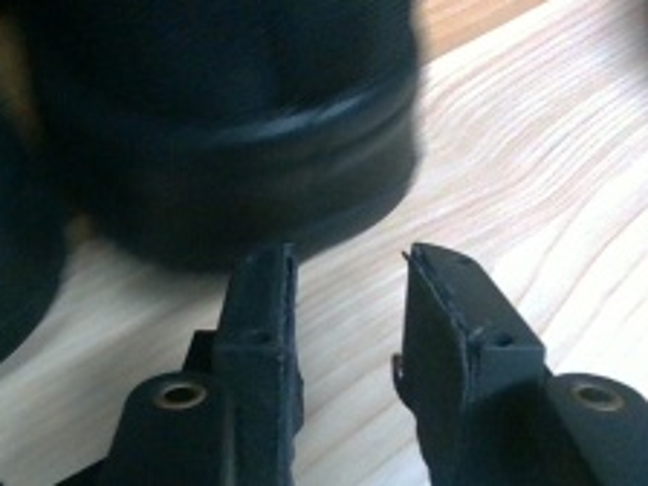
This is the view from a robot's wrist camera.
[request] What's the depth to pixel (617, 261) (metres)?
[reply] 0.174 metres
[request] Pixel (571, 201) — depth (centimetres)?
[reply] 18.2 centimetres
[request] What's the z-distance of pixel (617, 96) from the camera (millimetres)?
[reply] 206 millimetres
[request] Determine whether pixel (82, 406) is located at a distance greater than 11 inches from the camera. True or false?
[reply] false
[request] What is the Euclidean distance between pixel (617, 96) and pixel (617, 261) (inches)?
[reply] 2.5 inches
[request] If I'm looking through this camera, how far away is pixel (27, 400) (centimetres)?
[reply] 12.9 centimetres
